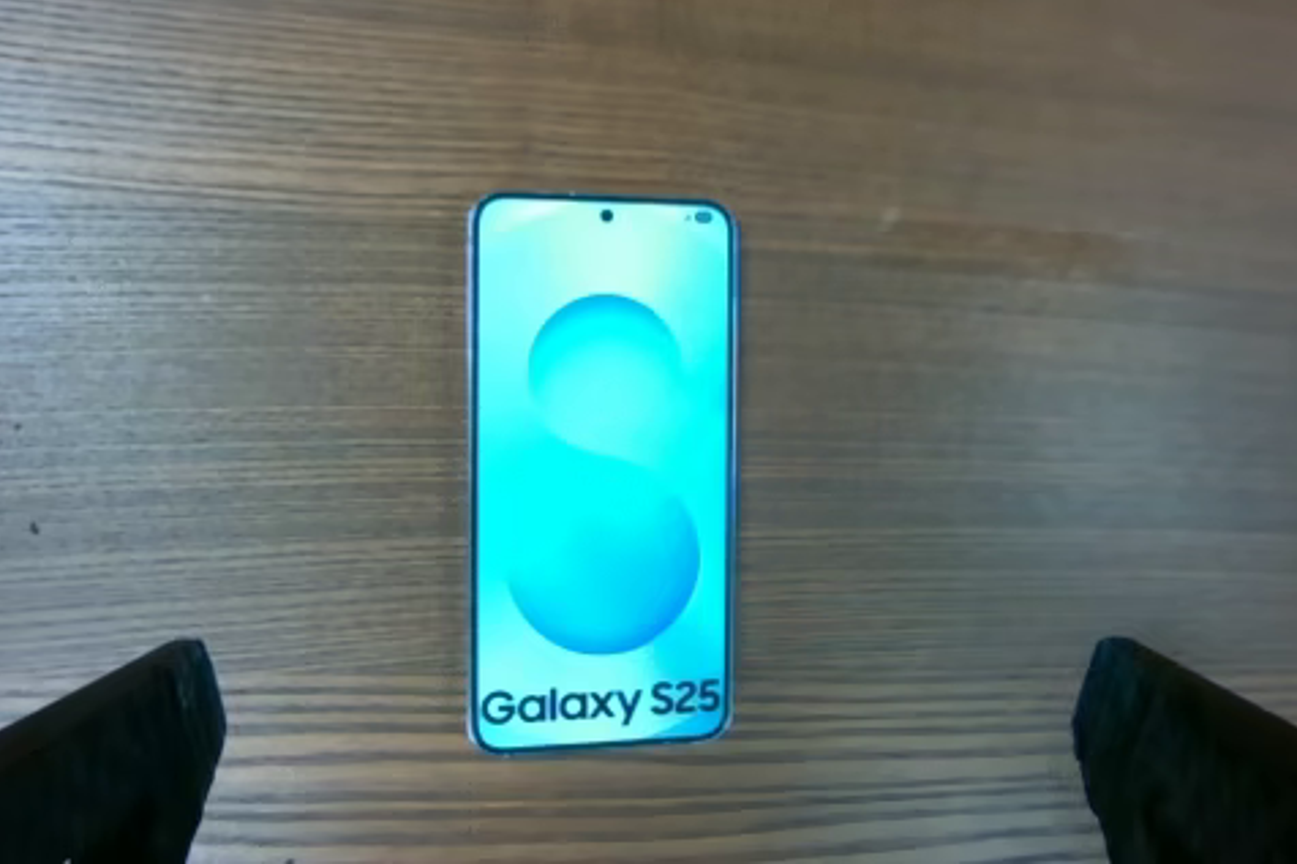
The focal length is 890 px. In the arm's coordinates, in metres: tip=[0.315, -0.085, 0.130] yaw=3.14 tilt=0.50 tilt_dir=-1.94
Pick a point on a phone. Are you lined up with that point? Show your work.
Phone: pixel (603, 303)
Going straight down, the gripper lands at: (552, 509)
Error right in the image: about 0.013 m
Error up in the image: about 0.053 m
Image right, in the arm's axes = (cos(yaw), sin(yaw)) = (cos(3.14), sin(3.14)) = (-1.000, 0.002)
Image up, in the arm's axes = (-sin(yaw), cos(yaw)) = (-0.002, -1.000)
Move = error right * image right + error up * image up = 0.013 * (-1.000, 0.002) + 0.053 * (-0.002, -1.000) = (-0.013, -0.053) m
New position = tip + move = (0.315, -0.085) + (-0.013, -0.053) = (0.302, -0.138) m
Distance to move = sqrt((-0.013)^2 + (-0.053)^2) = 0.055 m
Lined up (within 0.02 m)? 0.055 >= 0.02, so no
